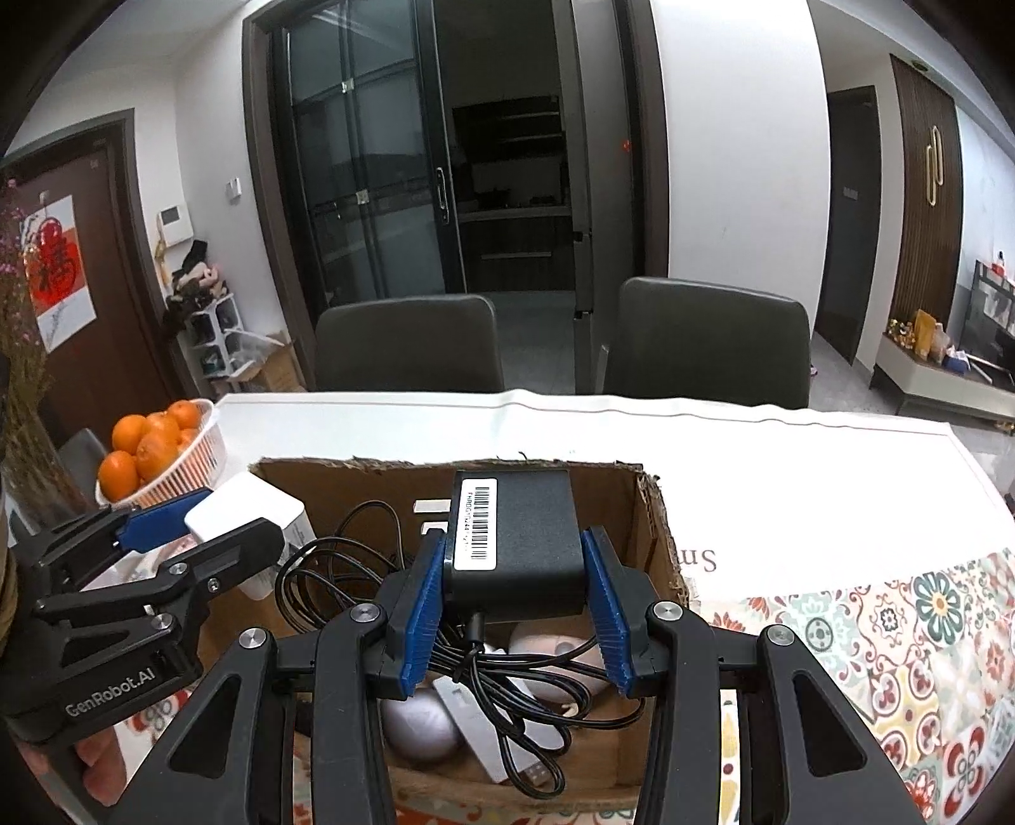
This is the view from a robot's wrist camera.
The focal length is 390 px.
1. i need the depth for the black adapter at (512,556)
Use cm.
approximately 10.7 centimetres
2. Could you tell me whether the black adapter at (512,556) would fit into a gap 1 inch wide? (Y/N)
N
